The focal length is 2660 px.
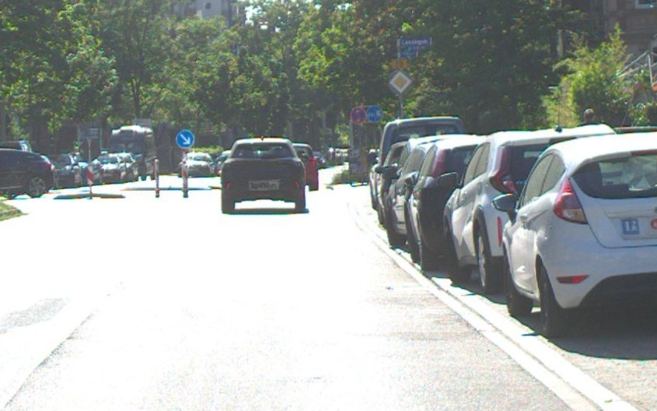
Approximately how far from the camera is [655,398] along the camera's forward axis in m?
15.0

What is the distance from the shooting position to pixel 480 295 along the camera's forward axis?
2464 cm

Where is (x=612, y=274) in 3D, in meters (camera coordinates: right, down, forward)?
(2.02, 0.49, 19.09)

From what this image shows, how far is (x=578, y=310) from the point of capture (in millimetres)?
19709

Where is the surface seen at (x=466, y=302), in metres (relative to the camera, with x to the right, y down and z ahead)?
(1.23, 0.86, 23.93)

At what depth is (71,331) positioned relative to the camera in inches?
794

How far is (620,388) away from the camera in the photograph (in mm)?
15801

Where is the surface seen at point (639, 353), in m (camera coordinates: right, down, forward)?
(2.07, 0.98, 17.76)

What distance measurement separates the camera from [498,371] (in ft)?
55.5

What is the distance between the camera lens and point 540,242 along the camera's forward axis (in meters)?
21.5

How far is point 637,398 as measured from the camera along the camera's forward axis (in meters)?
15.2

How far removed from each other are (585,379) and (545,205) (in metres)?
4.77

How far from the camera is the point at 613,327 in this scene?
19971 millimetres
